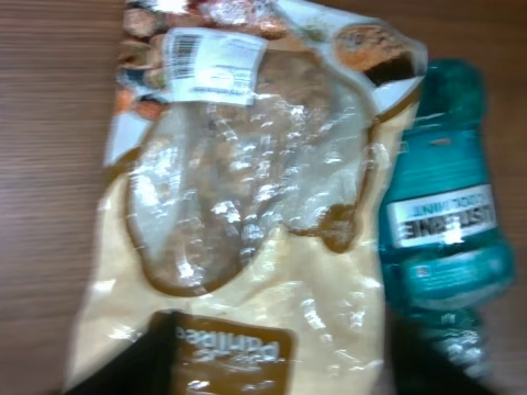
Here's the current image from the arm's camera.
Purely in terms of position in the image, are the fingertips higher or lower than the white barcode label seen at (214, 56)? lower
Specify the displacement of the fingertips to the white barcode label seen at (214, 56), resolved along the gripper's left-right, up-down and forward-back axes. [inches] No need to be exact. left 1 inch / up 2 inches / forward 5 inches
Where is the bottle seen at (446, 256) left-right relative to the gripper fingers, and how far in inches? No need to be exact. right 3 inches
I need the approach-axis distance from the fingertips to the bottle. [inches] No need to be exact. 3 inches
